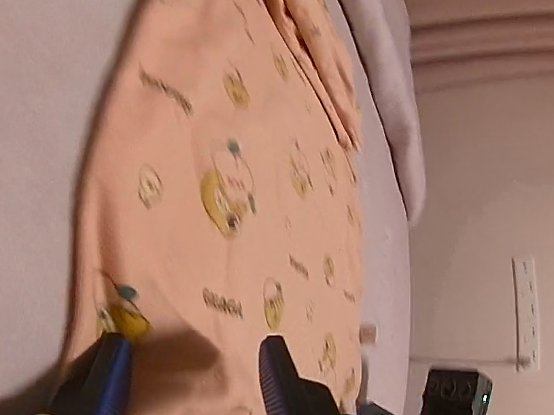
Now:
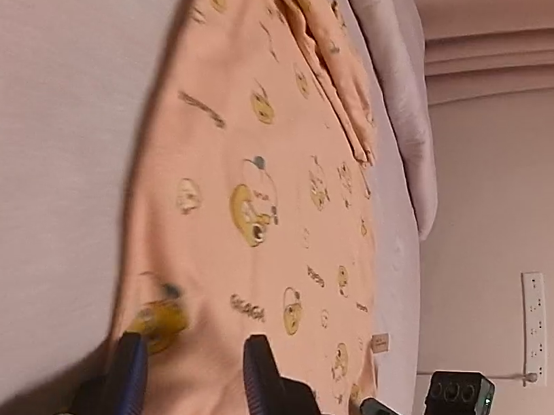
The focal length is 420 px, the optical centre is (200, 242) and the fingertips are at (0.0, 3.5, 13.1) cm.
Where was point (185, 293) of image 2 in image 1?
[147, 291]
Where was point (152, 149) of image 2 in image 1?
[107, 136]
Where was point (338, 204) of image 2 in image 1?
[321, 190]
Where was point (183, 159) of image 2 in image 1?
[144, 146]
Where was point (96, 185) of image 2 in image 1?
[46, 177]
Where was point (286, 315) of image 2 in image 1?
[266, 308]
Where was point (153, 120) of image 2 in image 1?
[110, 104]
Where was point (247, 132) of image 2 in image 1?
[218, 116]
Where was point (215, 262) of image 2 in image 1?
[183, 256]
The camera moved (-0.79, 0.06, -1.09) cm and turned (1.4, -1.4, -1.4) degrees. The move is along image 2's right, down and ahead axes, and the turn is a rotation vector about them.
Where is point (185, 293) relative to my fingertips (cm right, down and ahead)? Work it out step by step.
Match in image 1: (147, 291)
Lens distortion: small
Without the rotation = (147, 291) rotated by (-1.4, 1.4, 1.4) degrees = (156, 300)
Shift in x = 156 − 185 = -29 px
Pixels from centre = 156 − 200 = -44 px
Depth = (focal length × move right − pixels from centre × move ahead) / shift = (420 × (-0.79) − (-44) × (-1.09)) / (-29) = (-331.8 − 47.96) / (-29) = -379.76 / (-29) = 13.1 cm
Right of the camera = (x − centre x) × depth / focal length = (185 − 200) × 13.1 / 420 = -0.5 cm
Down from the camera = (y − centre y) × depth / focal length = (293 − 242) × 13.1 / 420 = 1.6 cm
From the fingertips = (right, down, depth) − fingertips = (-0.5, 1.6, 13.1) − (0.0, 3.5, 13.1) = (-0.5, -1.9, 0.0) cm
Would closing now pinch that exact spot? maybe
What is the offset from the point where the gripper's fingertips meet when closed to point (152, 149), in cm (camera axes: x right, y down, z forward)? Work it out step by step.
Match in image 1: (107, 136)
Lens distortion: too large to triangulate
Estimated depth ≈ 13.2 cm
Right of the camera = (x − centre x) × depth / focal length = (152 − 200) × 13.2 / 420 = -1.5 cm
Down from the camera = (y − centre y) × depth / focal length = (149 − 242) × 13.2 / 420 = -2.9 cm
From the fingertips = (right, down, depth) − fingertips = (-1.5, -2.9, 13.2) − (0.0, 3.5, 13.1) = (-1.5, -6.4, 0.1) cm
Would closing now pinch that exact spot? no
